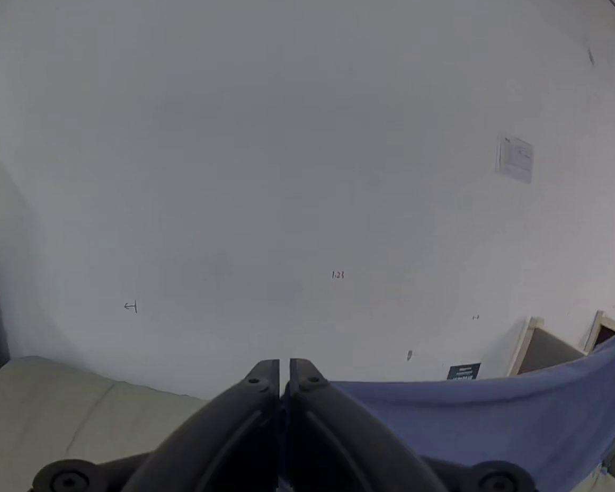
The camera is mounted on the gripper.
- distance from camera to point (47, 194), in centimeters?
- 73 cm
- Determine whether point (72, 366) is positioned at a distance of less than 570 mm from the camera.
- nope
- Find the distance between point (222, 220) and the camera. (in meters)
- 0.85 m
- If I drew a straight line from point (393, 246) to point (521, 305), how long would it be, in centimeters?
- 73 cm
